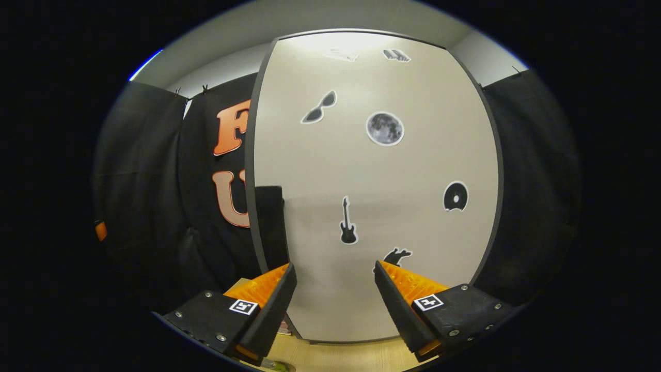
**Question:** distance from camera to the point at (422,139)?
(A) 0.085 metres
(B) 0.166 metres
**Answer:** (B) 0.166 metres

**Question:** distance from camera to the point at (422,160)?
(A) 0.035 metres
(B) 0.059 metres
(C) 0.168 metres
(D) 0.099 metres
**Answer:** (C) 0.168 metres

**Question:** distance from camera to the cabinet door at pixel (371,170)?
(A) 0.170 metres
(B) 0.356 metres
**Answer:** (A) 0.170 metres

